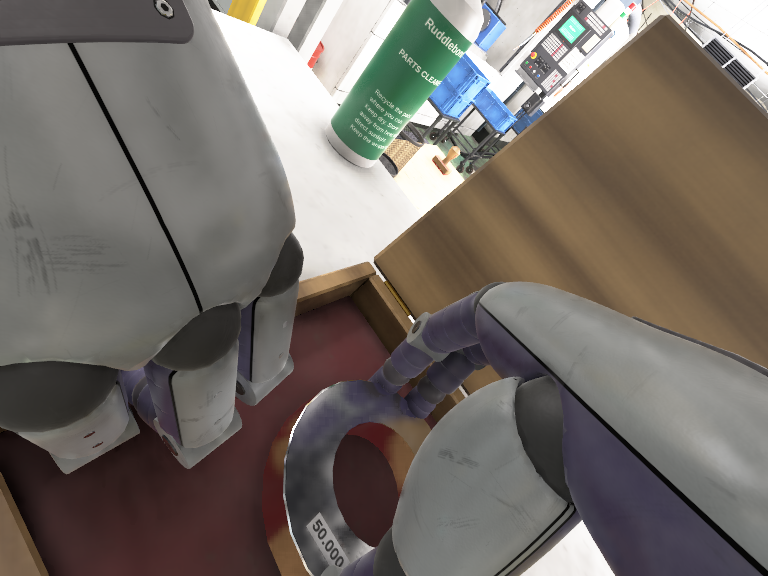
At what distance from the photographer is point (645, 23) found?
10.132 m

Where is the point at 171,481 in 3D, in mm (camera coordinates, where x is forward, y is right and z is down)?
(151, -84, 76)

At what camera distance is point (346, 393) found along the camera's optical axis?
178mm

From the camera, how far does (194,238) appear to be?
66 millimetres

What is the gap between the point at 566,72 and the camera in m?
3.792

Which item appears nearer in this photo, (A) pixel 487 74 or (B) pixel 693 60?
(B) pixel 693 60

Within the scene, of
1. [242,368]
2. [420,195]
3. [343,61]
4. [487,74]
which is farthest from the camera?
[487,74]

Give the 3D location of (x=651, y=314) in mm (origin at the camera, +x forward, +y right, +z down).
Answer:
(218, 152, 15)

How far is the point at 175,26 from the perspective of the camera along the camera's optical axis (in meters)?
0.065

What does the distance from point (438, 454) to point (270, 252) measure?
56 mm

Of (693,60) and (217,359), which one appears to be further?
(693,60)

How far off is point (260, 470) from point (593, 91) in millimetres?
267

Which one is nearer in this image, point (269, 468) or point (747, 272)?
point (269, 468)

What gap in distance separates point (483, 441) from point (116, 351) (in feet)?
0.222

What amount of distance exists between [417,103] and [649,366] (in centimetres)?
37.3

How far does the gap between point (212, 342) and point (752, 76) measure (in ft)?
24.980

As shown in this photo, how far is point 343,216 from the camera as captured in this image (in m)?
0.352

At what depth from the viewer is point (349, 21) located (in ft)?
8.206

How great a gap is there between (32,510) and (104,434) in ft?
0.247

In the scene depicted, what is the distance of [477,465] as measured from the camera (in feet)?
0.248

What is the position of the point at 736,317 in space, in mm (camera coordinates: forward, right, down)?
(204, 188, 16)

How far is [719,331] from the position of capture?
0.207 m

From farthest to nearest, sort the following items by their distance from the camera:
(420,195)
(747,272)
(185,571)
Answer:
(420,195)
(747,272)
(185,571)
